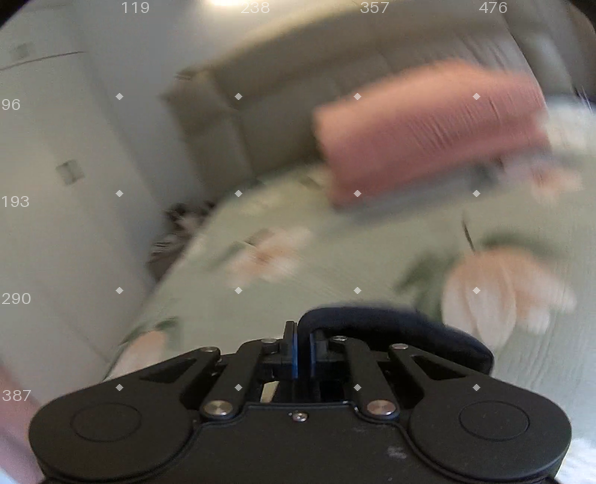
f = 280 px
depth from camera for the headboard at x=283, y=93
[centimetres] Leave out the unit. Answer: 96.4
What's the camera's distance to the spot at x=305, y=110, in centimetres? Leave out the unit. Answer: 98.3
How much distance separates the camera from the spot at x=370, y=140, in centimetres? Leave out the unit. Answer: 53.6
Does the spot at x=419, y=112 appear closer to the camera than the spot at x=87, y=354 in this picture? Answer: yes
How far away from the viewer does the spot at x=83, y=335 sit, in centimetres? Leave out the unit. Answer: 98.0
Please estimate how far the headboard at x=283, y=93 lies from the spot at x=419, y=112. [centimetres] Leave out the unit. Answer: 67.5
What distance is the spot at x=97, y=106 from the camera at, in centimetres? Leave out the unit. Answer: 119.7
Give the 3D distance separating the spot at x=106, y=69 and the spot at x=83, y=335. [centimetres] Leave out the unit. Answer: 157.9
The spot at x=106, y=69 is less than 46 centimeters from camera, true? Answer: no
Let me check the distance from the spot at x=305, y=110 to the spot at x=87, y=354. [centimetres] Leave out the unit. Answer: 146.0
